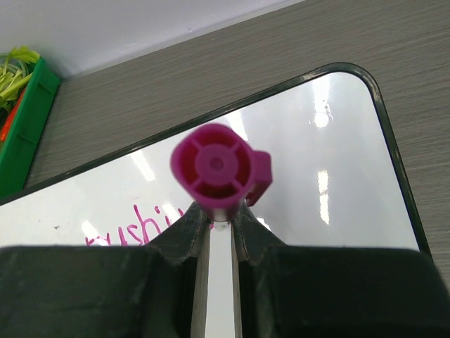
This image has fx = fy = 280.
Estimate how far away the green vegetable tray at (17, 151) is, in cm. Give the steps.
Actual span: about 5.6 cm
Edge pixels: (12, 124), (41, 134)
Span in the image = sqrt((41 - 12)^2 + (134 - 124)^2) = 31 px
Depth = focal length * actual span / span in the image = 280 * 5.6 / 31 = 50.6 cm
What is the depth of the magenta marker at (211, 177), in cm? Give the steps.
Actual span: about 1.7 cm
Edge pixels: (191, 195), (248, 145)
Span in the image = sqrt((248 - 191)^2 + (195 - 145)^2) = 76 px
Depth = focal length * actual span / span in the image = 280 * 1.7 / 76 = 6.3 cm
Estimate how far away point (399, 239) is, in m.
0.171
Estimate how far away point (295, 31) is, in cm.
44.2
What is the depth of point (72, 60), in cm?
61.1
